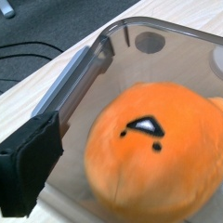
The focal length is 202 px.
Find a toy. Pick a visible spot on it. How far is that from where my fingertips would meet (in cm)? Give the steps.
Where the fingertips would meet: pixel (144, 124), depth ≈ 11.4 cm
Toy: pixel (158, 153), depth ≈ 13.1 cm
Ahead = object depth - fingertip depth = 13.1 - 11.4 = 1.7 cm
Right of the fingertips ≈ 1.1 cm
Down from the fingertips ≈ 2.0 cm
Total distance = √(ahead² + right² + down²) = √(1.7² + 1.1² + 2.0²) = 2.8 cm
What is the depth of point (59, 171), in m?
0.256
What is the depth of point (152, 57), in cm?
31.8
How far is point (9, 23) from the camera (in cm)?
131.0
